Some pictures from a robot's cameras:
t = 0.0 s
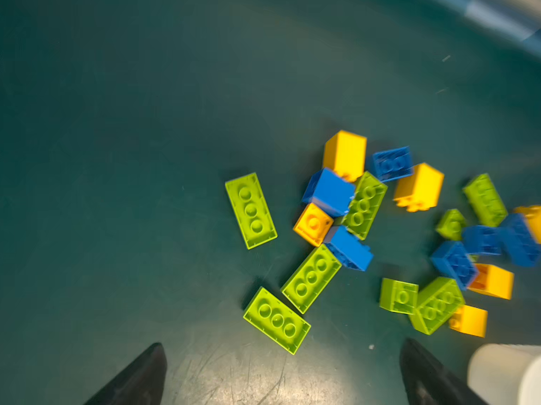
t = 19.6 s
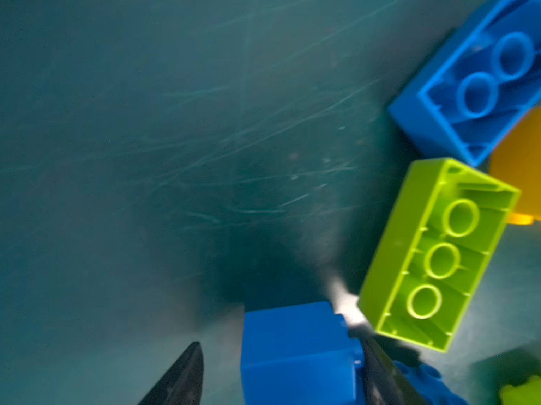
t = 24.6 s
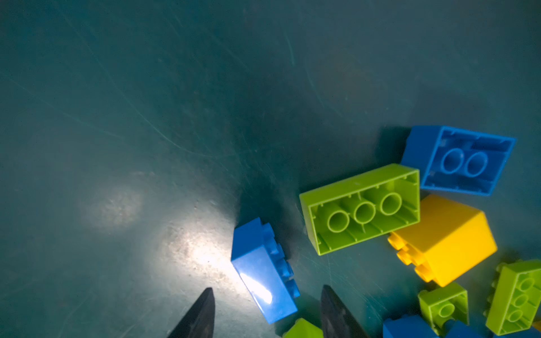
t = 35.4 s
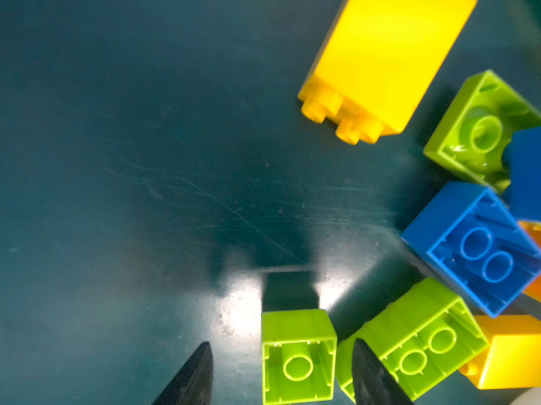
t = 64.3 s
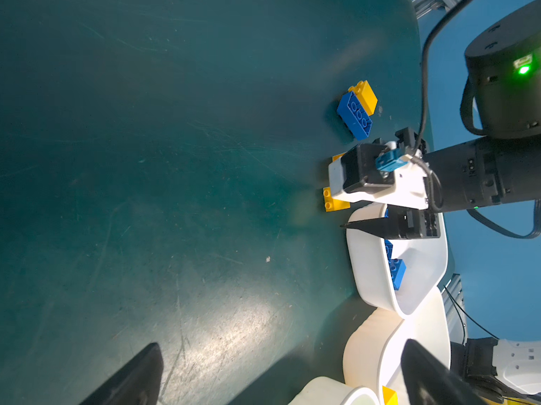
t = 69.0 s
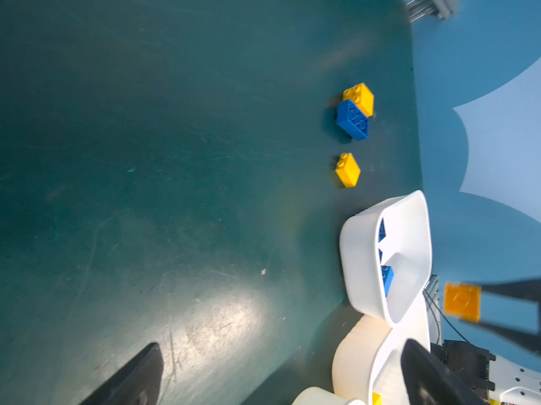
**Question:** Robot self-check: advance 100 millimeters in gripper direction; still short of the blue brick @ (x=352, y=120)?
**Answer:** Yes

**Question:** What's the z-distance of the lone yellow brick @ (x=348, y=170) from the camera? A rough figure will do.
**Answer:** Approximately 349 millimeters.

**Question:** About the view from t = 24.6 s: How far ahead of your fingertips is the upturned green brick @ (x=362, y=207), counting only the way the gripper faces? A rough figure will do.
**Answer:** The upturned green brick @ (x=362, y=207) is 35 millimeters ahead.

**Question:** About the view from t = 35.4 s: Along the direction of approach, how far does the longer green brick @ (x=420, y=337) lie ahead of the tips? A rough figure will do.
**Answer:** 11 millimeters in the pointing direction.

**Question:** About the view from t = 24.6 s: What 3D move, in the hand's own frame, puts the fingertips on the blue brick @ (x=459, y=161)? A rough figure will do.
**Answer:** I'd say 111 millimeters to the right, 50 millimeters up and 39 millimeters forward.

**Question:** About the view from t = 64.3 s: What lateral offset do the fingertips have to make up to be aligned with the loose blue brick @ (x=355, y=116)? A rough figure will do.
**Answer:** 115 millimeters to the right, roughly.

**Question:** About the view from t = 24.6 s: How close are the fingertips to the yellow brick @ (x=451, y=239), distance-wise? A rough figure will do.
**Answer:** It's 110 millimeters.

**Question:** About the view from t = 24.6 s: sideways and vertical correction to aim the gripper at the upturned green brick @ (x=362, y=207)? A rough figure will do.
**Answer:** Slide 59 millimeters to the right and 23 millimeters up.

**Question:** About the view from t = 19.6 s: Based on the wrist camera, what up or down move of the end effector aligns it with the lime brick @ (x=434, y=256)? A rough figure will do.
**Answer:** Approximately 31 millimeters up.

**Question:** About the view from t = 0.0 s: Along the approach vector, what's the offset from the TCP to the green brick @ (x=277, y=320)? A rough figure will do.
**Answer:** The green brick @ (x=277, y=320) is 102 millimeters ahead.

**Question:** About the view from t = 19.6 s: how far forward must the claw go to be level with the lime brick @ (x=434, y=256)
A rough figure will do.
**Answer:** Estimated 14 millimeters.

